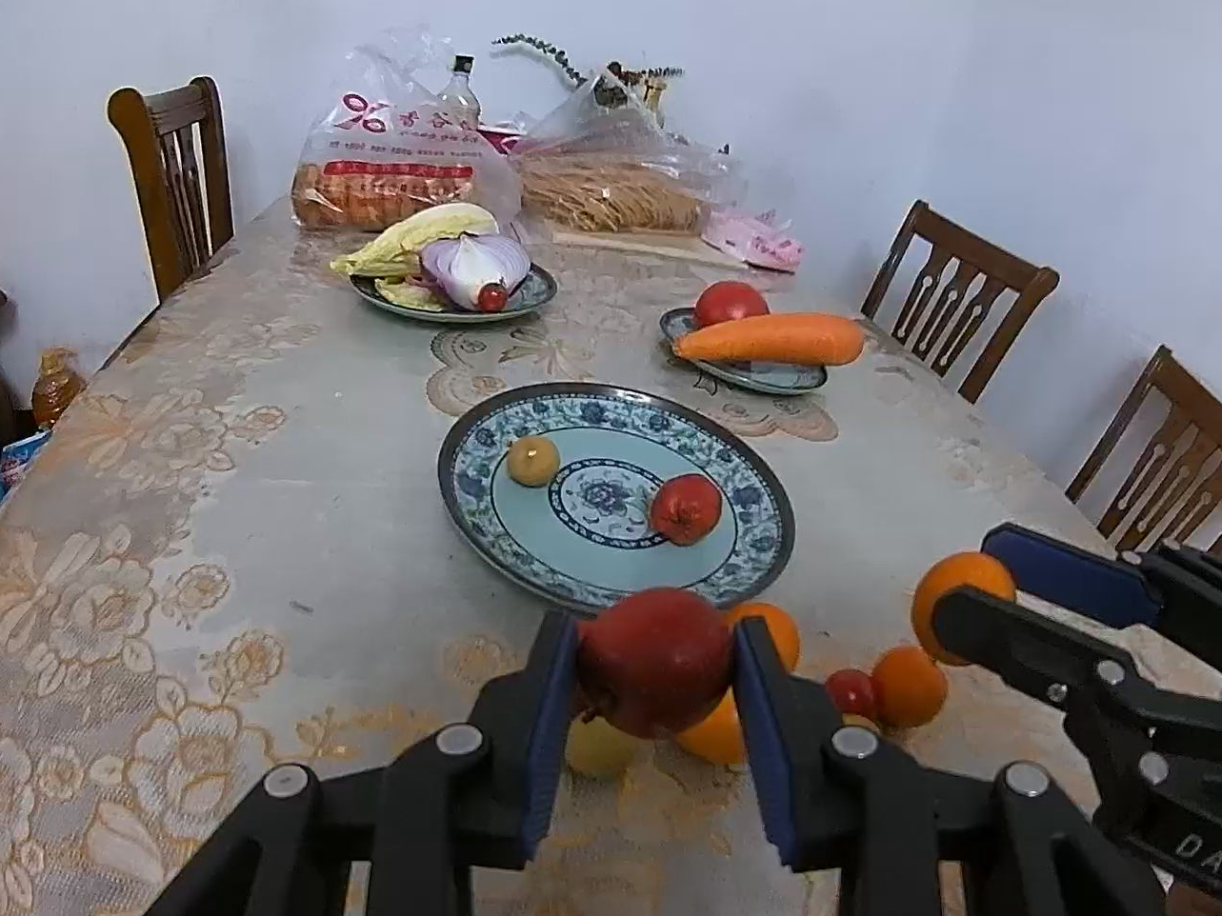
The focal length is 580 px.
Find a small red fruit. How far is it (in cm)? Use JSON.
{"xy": [686, 508], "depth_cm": 25.9}
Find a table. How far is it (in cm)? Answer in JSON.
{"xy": [198, 497], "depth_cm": 21.7}
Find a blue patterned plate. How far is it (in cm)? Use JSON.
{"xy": [503, 535], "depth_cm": 24.6}
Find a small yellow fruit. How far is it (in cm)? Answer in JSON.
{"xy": [533, 461], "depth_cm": 26.7}
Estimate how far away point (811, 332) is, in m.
0.446
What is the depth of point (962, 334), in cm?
110.1
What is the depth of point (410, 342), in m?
0.378
